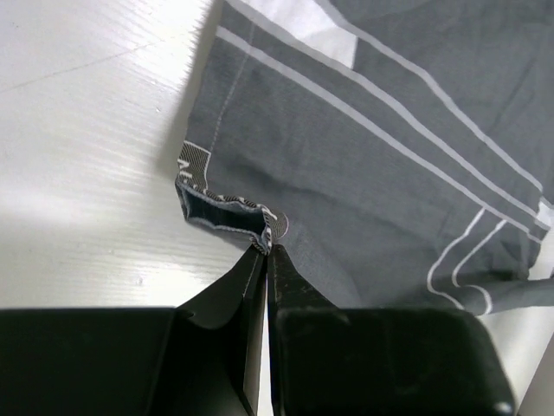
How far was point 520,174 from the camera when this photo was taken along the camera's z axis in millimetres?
380

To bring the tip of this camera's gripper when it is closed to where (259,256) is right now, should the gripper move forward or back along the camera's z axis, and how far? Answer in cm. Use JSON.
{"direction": "back", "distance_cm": 2.2}

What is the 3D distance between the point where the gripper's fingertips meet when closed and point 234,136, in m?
0.078

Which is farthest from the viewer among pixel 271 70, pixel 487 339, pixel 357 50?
pixel 357 50

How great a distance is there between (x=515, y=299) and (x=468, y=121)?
10.78 inches

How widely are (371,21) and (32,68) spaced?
7.70 inches

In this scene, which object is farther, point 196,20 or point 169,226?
point 169,226

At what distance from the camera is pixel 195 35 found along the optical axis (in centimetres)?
17.4

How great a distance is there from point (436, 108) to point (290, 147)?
0.142 meters

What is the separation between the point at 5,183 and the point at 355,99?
0.200 meters

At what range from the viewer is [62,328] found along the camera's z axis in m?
0.033

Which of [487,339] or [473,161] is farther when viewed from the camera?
[473,161]

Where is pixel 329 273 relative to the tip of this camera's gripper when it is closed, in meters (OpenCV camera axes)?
(0.046, 0.032, 0.122)

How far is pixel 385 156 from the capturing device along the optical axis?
26.0 cm

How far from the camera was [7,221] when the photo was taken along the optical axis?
0.155 metres

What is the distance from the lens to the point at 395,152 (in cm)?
26.5

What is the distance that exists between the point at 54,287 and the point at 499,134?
0.387m

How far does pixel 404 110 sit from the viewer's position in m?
0.254

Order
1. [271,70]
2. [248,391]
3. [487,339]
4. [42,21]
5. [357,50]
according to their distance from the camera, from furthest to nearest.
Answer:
[357,50]
[271,70]
[42,21]
[248,391]
[487,339]

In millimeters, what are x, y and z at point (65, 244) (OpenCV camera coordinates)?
(-109, 16, 170)

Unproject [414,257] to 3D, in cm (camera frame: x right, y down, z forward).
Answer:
(13.3, 4.4, 33.3)

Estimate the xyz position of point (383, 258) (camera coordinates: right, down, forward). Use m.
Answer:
(0.095, 0.042, 0.310)

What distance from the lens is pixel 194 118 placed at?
18.4 cm

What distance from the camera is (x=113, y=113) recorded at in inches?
6.51

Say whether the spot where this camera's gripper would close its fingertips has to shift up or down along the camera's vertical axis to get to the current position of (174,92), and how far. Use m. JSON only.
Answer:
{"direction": "up", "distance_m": 0.079}

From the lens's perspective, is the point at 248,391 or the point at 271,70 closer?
the point at 248,391

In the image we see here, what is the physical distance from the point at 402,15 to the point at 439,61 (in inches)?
1.90
